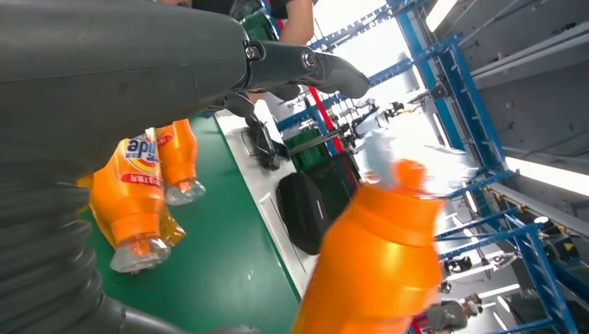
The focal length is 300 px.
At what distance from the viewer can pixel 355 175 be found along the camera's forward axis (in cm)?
192.0

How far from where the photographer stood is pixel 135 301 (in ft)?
1.264
